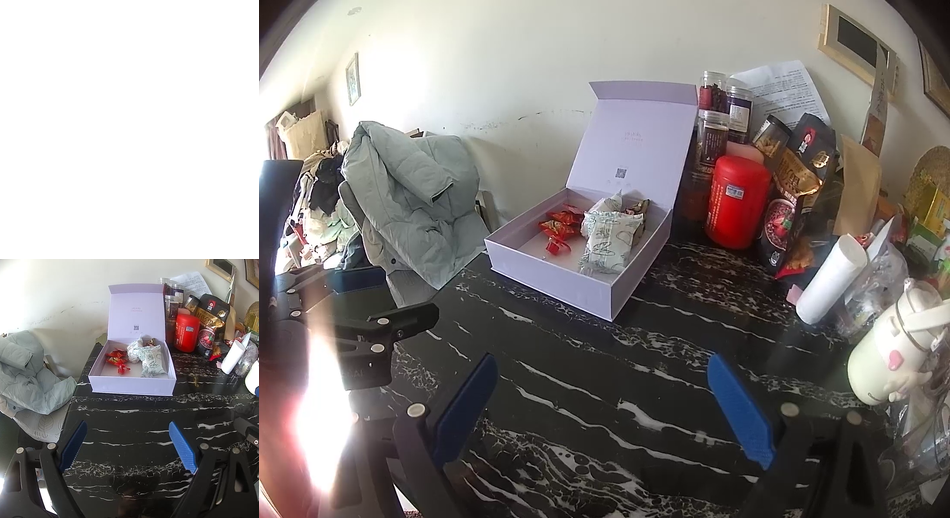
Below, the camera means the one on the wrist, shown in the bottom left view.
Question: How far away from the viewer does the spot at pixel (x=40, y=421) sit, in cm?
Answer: 54.7 centimeters

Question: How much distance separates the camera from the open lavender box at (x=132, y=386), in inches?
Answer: 12.2 inches

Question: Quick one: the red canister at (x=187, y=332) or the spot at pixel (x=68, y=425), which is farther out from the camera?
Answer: The red canister at (x=187, y=332)

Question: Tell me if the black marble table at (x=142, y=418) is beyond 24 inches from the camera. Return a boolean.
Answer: False

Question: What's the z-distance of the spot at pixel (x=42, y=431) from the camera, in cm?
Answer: 52.0 centimeters

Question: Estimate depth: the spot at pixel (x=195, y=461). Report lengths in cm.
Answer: 5.9 centimeters

